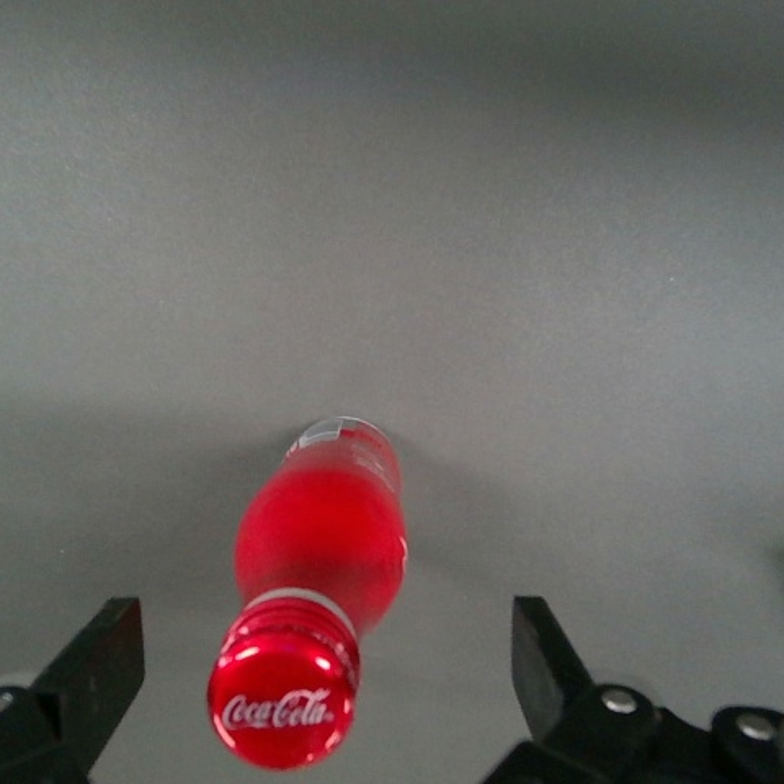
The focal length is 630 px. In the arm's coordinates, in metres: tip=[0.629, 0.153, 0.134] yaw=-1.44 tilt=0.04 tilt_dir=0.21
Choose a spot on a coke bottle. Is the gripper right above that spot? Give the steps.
Coke bottle: at (316, 572)
Where the gripper would land: (320, 609)
Gap right in the image ~ -0.001 m
Gap up in the image ~ 0.009 m
Image right, in the arm's axes = (cos(yaw), sin(yaw)) = (cos(-1.44), sin(-1.44)) = (0.130, -0.991)
Image up, in the arm's axes = (-sin(yaw), cos(yaw)) = (0.991, 0.130)
Move = gap right * image right + gap up * image up = -0.001 * (0.130, -0.991) + 0.009 * (0.991, 0.130) = (0.009, 0.002) m
New position = tip + move = (0.629, 0.153) + (0.009, 0.002) = (0.638, 0.155) m
Distance to move = sqrt(0.009**2 + 0.002**2) = 0.009 m
Lined up (within 0.02 m)? 0.009 < 0.02, so yes
